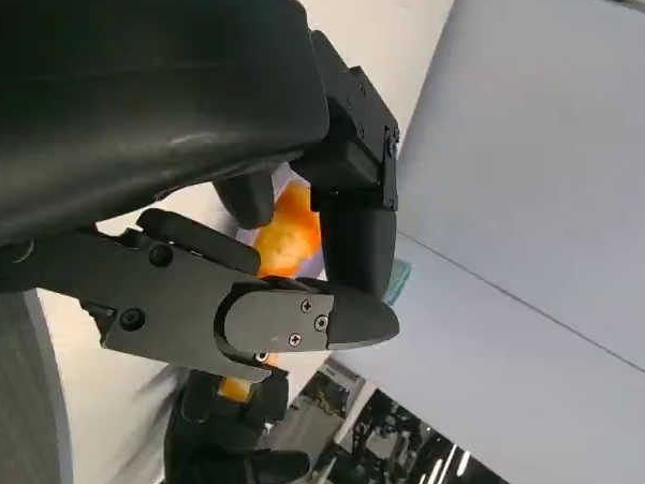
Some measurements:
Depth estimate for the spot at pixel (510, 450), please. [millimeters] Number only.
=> 740
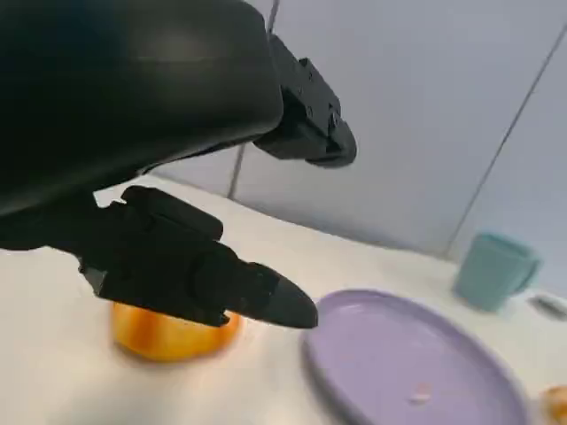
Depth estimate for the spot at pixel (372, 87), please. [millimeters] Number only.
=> 538
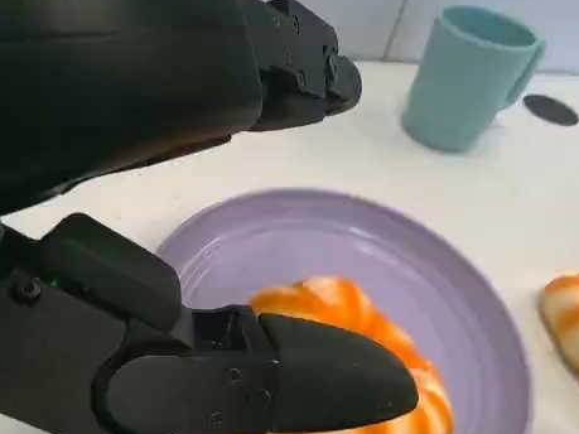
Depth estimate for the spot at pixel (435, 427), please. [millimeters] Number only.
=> 214
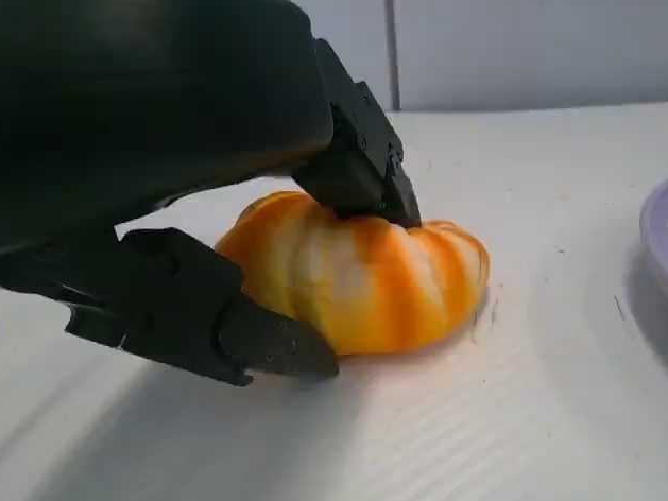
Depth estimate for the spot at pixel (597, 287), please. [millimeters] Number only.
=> 181
